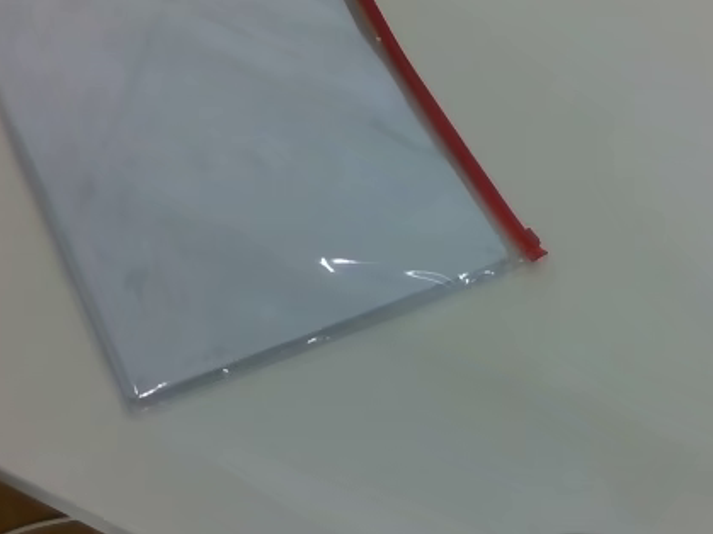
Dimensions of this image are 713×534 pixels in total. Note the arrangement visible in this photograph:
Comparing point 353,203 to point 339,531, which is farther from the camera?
point 353,203

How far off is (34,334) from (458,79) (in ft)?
0.962

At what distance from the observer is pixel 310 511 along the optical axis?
18.91 inches

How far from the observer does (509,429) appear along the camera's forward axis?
0.513 meters

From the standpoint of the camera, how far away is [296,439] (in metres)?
0.500

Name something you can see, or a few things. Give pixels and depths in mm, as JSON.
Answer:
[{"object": "bag", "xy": [230, 164], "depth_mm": 590}, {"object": "slider", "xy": [523, 240], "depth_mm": 578}]

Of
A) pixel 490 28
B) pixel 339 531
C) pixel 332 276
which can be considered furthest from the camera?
pixel 490 28

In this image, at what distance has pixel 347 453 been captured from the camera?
49.9 cm

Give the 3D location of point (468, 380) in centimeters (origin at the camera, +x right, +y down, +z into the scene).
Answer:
(5.8, 5.8, 52.7)

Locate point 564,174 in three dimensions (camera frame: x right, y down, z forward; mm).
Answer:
(122, -55, 609)

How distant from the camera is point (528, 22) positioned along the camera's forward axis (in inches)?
26.64

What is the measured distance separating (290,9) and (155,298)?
22.5cm

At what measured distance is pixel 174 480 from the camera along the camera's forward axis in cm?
48.3

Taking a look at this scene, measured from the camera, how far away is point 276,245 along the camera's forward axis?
56.2 cm

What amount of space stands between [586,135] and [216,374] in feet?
0.892

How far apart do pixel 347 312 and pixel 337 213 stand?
64 mm

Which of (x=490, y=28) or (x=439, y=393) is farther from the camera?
(x=490, y=28)

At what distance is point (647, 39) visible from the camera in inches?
26.71
